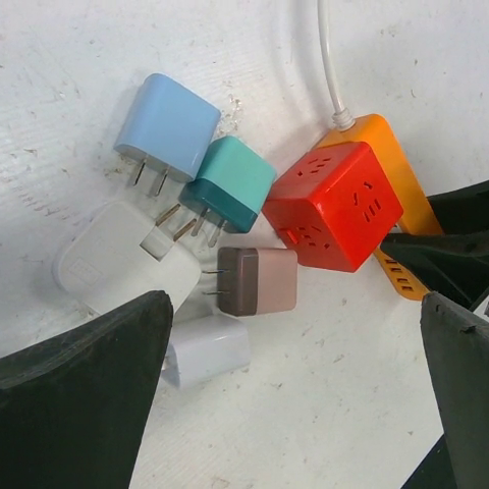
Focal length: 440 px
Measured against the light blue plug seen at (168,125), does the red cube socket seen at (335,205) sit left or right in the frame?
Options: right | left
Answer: right
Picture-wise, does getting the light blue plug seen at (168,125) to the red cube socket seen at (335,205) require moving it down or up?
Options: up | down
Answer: down
